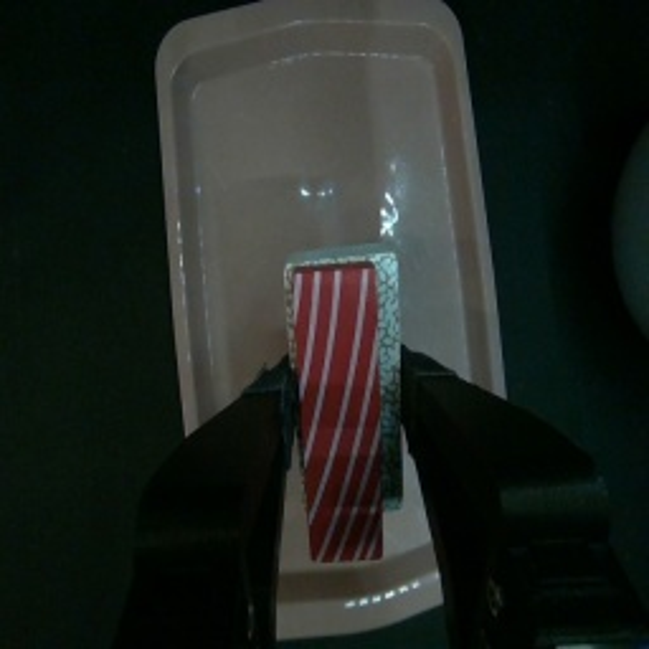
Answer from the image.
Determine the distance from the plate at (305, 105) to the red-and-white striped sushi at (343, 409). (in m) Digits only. 0.155
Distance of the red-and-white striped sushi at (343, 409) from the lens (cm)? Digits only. 11.3
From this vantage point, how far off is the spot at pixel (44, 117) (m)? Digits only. 0.207
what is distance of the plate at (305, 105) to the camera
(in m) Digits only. 0.222
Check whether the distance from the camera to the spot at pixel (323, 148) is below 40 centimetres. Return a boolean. true
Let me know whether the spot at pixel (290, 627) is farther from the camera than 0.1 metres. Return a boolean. true
